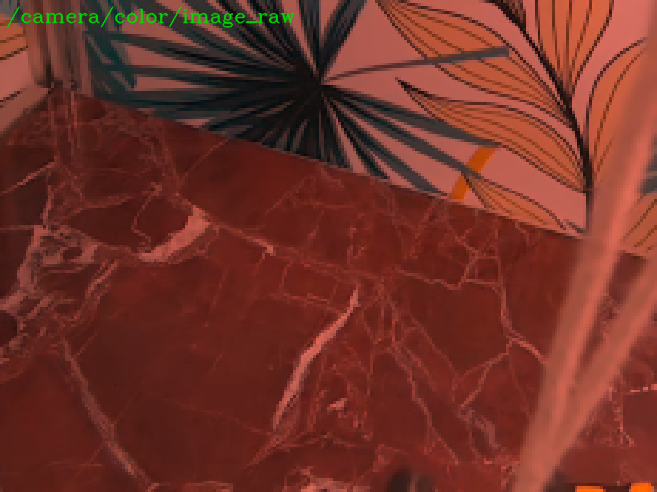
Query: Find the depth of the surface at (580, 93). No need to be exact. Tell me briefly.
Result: 61 cm or so.
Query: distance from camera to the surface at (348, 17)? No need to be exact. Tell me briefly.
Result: 63 cm or so.
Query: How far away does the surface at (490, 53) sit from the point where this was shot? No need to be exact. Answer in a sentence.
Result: It's 61 cm away.
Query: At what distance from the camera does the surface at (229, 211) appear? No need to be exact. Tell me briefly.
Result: Approximately 64 cm.
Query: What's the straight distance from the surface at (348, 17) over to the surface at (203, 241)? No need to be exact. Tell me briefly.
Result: Best guess: 23 cm.
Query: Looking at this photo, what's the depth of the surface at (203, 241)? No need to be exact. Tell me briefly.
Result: Maybe 61 cm.
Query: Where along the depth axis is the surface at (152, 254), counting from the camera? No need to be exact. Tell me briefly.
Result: 60 cm, roughly.
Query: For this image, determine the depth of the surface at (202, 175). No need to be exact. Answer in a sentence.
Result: It's roughly 67 cm from the lens.
